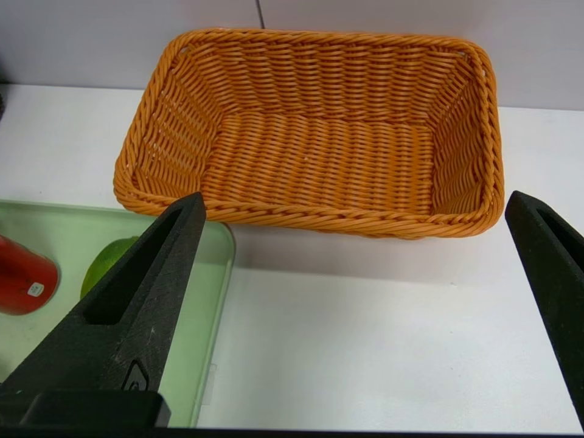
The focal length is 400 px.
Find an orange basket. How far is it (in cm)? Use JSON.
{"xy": [326, 128], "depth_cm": 41.2}
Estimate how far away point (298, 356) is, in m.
0.322
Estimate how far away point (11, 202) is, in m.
0.391
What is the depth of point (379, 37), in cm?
35.2
